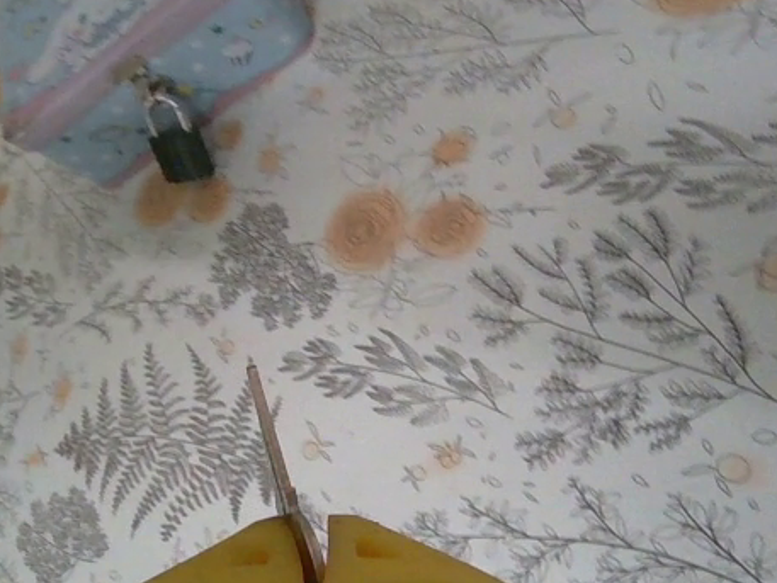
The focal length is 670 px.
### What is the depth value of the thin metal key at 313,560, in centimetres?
7.8

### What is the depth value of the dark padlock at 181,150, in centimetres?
36.7

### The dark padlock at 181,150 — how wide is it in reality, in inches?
1.1

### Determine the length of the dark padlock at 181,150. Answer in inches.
2.1

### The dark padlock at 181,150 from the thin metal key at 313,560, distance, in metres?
0.318

